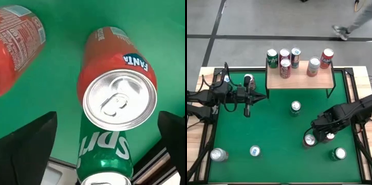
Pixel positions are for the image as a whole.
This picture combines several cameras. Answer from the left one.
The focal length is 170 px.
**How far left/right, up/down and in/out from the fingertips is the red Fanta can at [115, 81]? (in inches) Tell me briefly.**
Head 0.1 inches right, 0.9 inches up and 0.5 inches forward.

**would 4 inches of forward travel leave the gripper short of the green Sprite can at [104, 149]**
no

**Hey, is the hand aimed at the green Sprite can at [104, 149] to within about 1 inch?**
no

